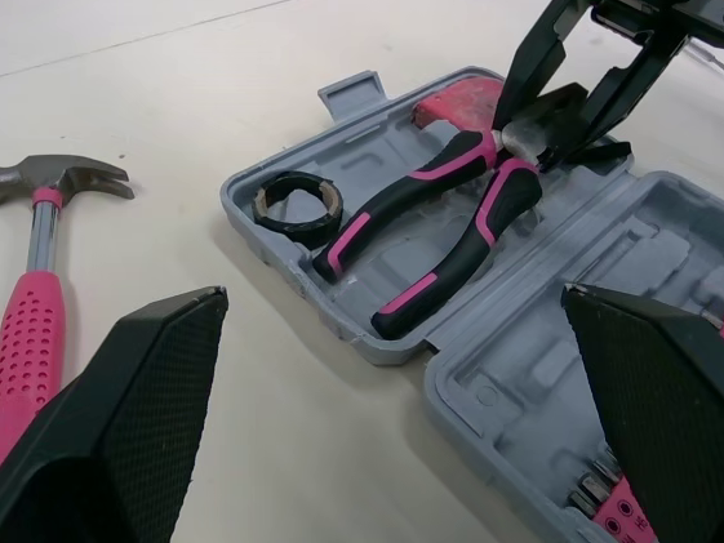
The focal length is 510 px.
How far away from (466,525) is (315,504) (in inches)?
1.91

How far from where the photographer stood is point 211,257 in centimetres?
22.4

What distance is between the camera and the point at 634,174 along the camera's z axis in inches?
11.09

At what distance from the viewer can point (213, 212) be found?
242 millimetres

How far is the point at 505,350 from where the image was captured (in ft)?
0.624

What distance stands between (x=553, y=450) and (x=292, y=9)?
1.212 feet

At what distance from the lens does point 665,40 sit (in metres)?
0.207

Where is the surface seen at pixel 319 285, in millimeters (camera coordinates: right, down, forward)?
(-18, 6, 214)

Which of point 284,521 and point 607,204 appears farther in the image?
point 607,204

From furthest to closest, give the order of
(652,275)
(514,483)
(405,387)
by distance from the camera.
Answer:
(652,275)
(405,387)
(514,483)

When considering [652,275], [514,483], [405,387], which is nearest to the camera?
[514,483]

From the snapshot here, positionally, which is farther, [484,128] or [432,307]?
[484,128]

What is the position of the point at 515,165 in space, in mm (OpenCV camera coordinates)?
(72, -50, 236)

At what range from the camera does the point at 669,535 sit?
0.071 metres

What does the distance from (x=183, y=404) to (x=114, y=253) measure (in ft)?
0.550

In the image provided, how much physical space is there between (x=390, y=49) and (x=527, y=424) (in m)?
0.283

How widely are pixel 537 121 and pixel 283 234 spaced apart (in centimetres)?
13.4

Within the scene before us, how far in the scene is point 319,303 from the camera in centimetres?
19.9

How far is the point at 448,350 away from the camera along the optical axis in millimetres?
187

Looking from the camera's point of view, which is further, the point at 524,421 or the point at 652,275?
the point at 652,275

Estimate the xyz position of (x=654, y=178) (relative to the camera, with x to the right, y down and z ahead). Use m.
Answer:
(0.153, -0.049, 0.262)

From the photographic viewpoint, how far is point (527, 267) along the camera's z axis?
8.61 inches

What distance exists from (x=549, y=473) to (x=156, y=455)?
5.47 inches
